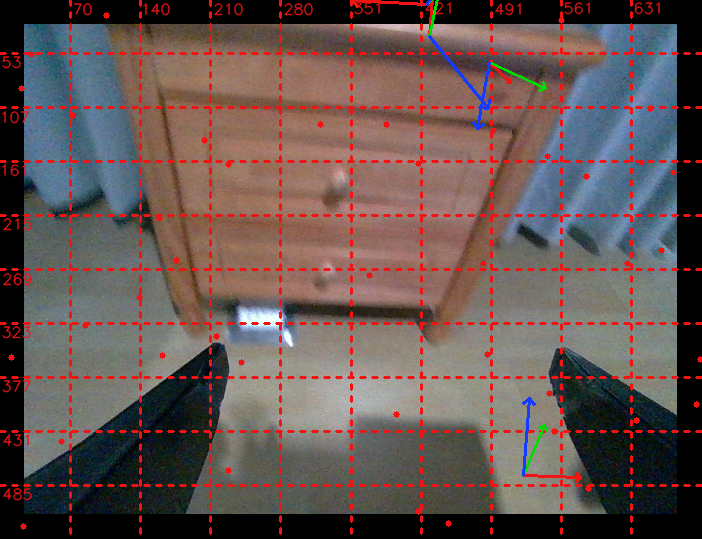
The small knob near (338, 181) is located 394 mm from the end effector's fingertips.
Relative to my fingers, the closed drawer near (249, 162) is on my left.
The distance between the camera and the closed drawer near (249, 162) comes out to 451 mm.
